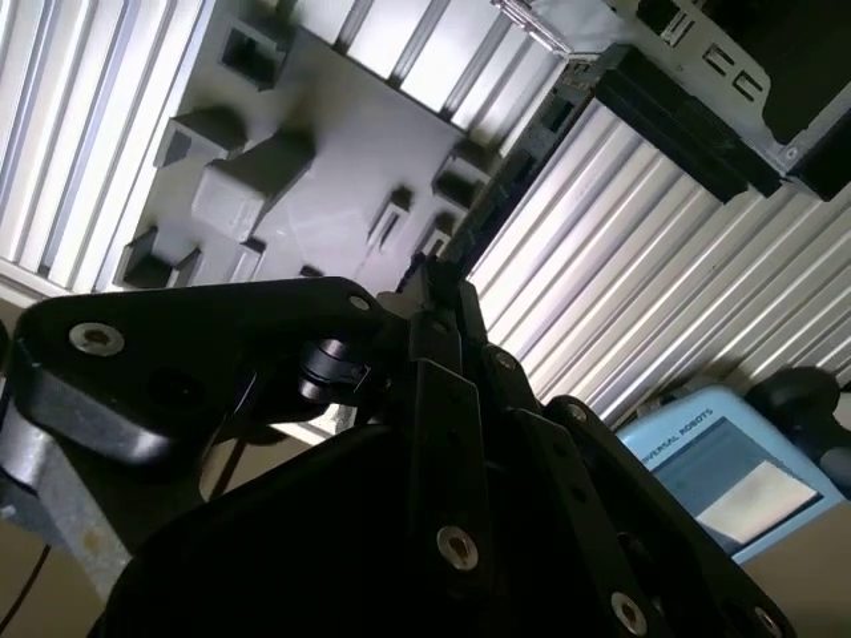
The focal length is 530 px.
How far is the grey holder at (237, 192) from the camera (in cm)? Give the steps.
Physical size ≈ 2.8 cm
Opposite edges: (229, 160), (277, 200)
Size in the image = √((277 − 229)² + (200 − 160)²) = 62 px
Depth = focal length × physical size / size in the image = 530 × 2.8 / 62 = 23.9 cm
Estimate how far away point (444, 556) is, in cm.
6.1
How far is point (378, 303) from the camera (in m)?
0.114
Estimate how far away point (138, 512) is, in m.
0.064
